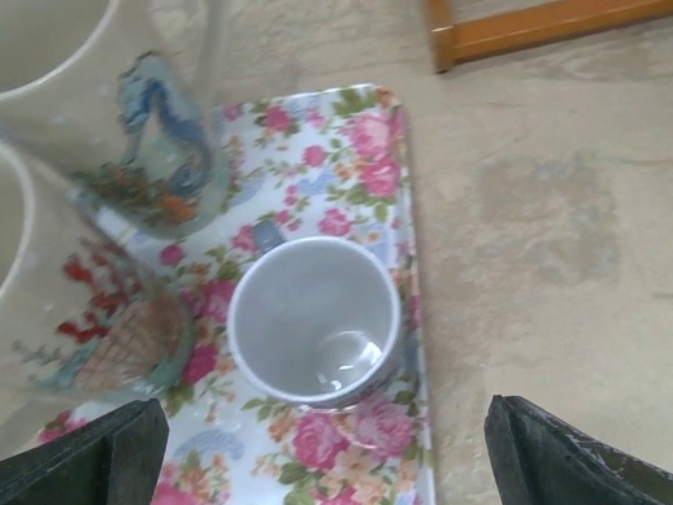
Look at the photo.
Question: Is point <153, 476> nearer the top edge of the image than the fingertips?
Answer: no

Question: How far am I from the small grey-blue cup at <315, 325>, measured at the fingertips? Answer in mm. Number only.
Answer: 140

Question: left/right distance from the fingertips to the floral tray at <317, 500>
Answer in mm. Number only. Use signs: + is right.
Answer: -12

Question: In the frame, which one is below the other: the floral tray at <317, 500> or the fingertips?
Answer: the floral tray at <317, 500>

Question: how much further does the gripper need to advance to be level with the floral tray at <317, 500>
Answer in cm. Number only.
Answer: 4.0

